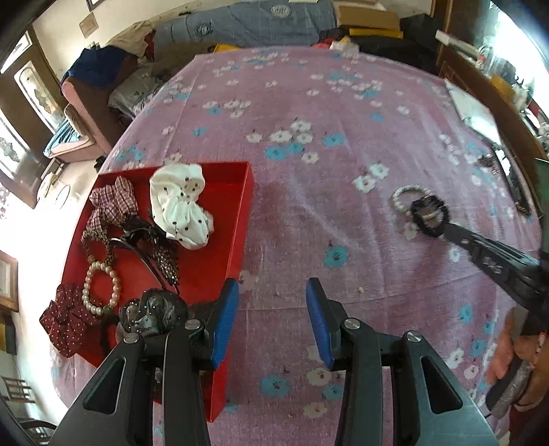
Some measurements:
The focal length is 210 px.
Looking at this photo, what's the depth of the spot at (140,91)? Answer in cm. Answer in a sentence. That's 102.8 cm.
Under 30 cm from the camera, the spot at (182,70)? No
What's the camera depth reading for the spot at (306,332)? Answer in cm. Tell me briefly. Estimated at 16.2 cm.
i need the depth for the spot at (260,220)
Answer in cm. Tell me briefly. Maybe 20.9 cm.
